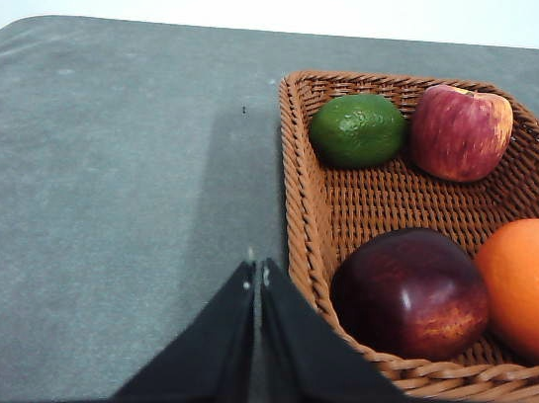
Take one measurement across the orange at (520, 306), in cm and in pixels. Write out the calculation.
Real size ≈ 6.6 cm
Endpoints: (520, 220), (520, 354)
Size in pixels = 354 - 220 = 134 px
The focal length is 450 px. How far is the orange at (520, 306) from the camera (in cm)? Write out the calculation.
Depth = focal length × real size / size in pixels = 450 × 6.6 / 134 = 22.2 cm
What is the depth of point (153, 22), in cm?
71.6
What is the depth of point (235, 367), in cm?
8.2
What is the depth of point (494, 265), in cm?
21.9
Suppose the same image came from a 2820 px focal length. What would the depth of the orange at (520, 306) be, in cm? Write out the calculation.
Depth = focal length × real size / size in pixels = 2820 × 6.6 / 134 = 138.9 cm
